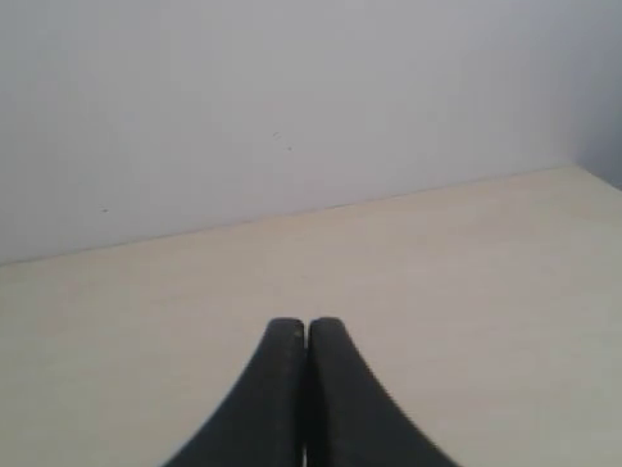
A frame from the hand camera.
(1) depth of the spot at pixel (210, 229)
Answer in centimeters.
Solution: The depth is 71.3 cm.
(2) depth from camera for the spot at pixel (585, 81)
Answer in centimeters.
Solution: About 70.7 cm.
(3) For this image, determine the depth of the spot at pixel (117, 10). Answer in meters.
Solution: That's 0.574 m.
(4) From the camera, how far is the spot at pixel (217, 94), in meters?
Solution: Its depth is about 0.635 m.
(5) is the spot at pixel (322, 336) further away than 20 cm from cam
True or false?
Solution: false
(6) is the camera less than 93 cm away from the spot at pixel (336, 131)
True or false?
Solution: true
